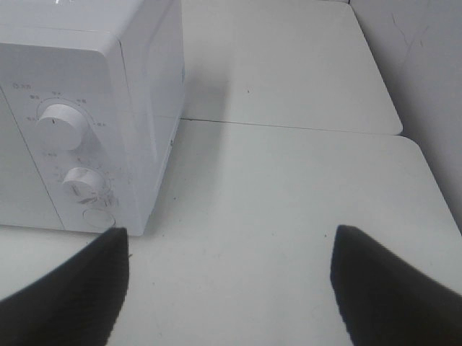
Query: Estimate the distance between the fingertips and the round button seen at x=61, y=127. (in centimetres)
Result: 23.2
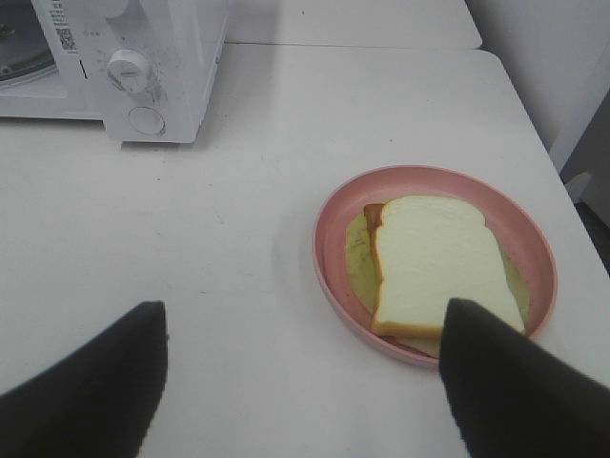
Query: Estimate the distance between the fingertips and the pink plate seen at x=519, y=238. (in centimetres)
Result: 35.8
